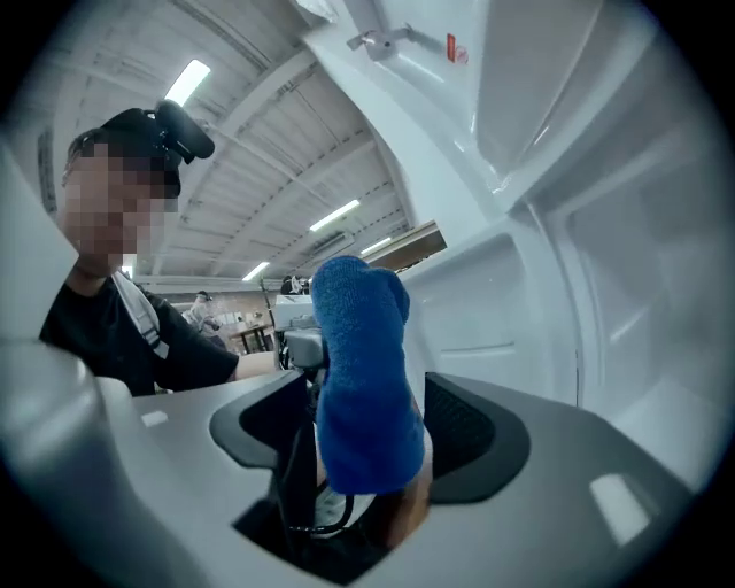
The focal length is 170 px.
The camera sees the spot at <411, 358> at a depth of 0.36 m.
From the viewpoint of this photo, the spot at <338, 175> is 2.78 m away.
Taking depth into account, the spot at <323, 140> and the spot at <338, 193> are 1.22 m apart.
The distance from the spot at <362, 139> to the spot at <338, 175> is 0.79 m.
